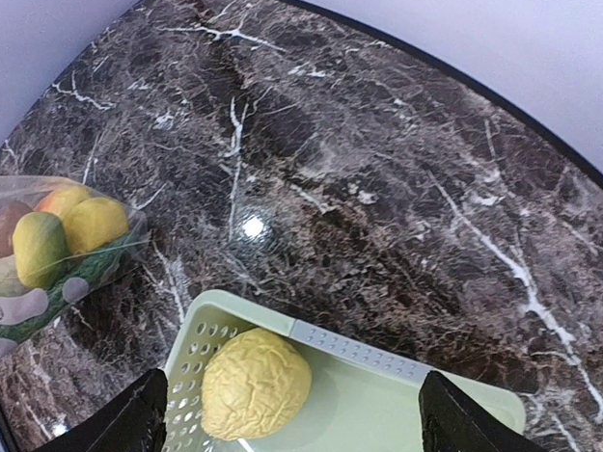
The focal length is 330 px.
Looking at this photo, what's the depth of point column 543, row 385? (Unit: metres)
About 0.194 m
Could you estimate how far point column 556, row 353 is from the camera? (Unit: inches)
About 7.9 in
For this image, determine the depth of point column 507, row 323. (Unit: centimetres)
About 21.9 cm
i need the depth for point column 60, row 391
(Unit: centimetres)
About 27.6 cm
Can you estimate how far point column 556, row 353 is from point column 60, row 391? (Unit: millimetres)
About 498 mm
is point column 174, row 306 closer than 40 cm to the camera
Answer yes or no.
Yes
